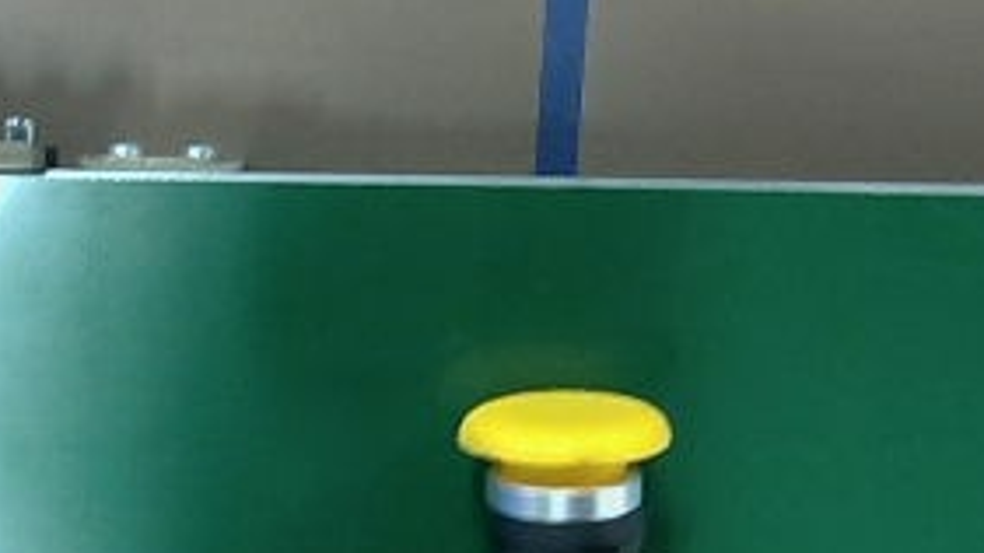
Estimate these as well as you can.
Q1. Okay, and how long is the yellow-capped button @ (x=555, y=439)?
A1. 41 mm

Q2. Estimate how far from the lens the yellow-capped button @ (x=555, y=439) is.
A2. 313 mm

